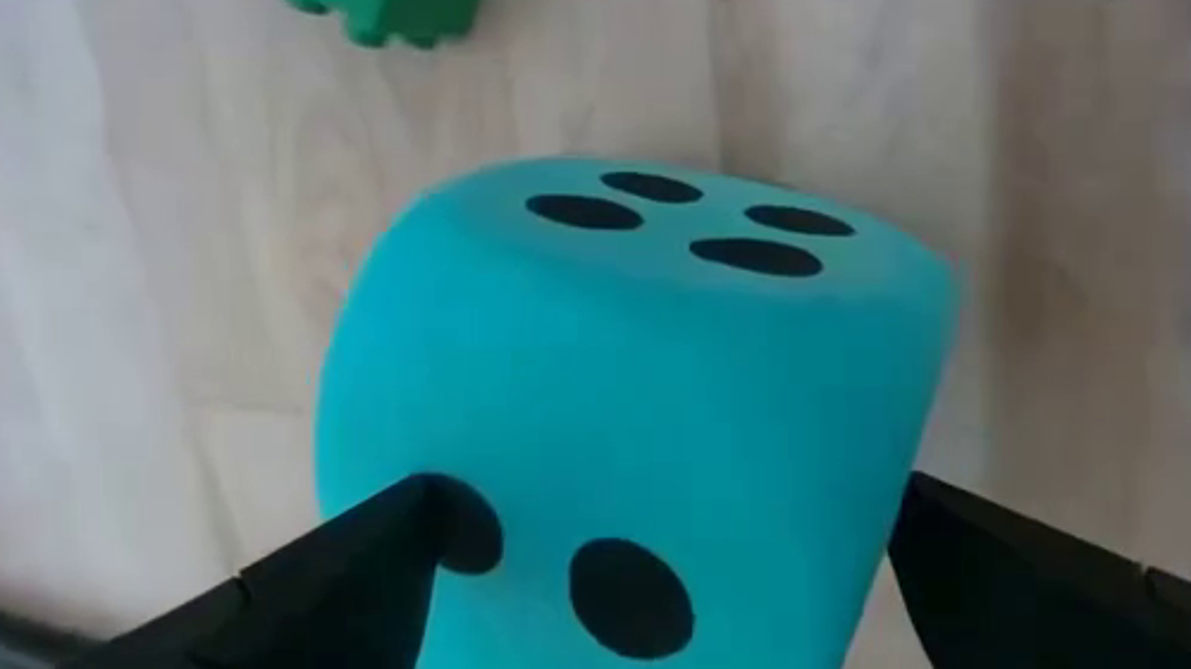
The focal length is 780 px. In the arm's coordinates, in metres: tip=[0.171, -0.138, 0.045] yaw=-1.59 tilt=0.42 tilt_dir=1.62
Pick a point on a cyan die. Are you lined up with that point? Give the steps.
Cyan die: at (636, 414)
Going straight down, the gripper lands at: (655, 499)
Error right in the image ≈ 0.004 m
Error up in the image ≈ 0.022 m
Image right, in the arm's axes = (cos(yaw), sin(yaw)) = (cos(-1.59), sin(-1.59)) = (-0.019, -1.000)
Image up, in the arm's axes = (-sin(yaw), cos(yaw)) = (1.000, -0.019)
Move = error right × image right + error up × image up = 0.004 × (-0.019, -1.000) + 0.022 × (1.000, -0.019) = (0.022, -0.004) m
Goal = tip + move = (0.171, -0.138) + (0.022, -0.004) = (0.193, -0.142) m
Distance to move = √(0.022² + (-0.004)²) = 0.022 m
Lined up (within 0.02 m)? 0.022 ≥ 0.02, so no
